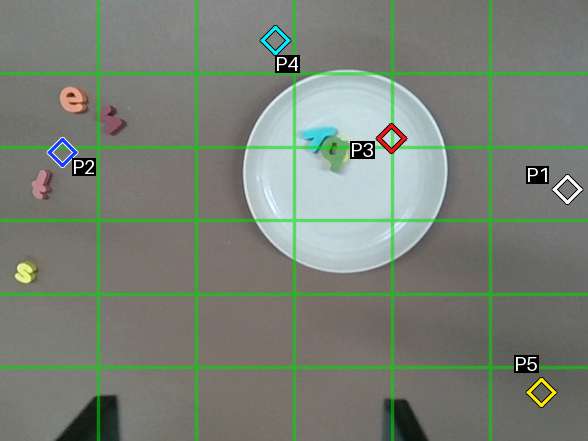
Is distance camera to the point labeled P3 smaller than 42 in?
Yes.
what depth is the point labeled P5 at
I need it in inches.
20.3
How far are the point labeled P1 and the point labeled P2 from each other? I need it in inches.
20.7
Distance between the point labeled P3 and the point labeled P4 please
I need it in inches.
5.8
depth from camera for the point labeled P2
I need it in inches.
20.1
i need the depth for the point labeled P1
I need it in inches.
18.4
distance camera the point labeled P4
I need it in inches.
18.2
